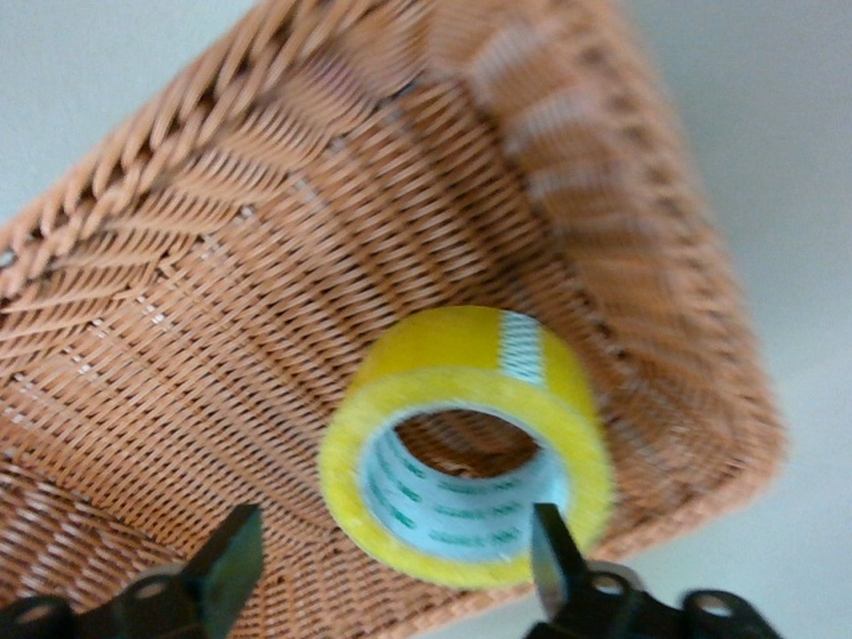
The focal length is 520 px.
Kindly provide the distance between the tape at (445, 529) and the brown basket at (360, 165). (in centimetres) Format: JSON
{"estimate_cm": 15.4}

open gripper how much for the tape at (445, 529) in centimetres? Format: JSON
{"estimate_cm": 10.6}

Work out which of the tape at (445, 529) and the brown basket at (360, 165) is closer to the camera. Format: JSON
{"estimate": "brown basket"}

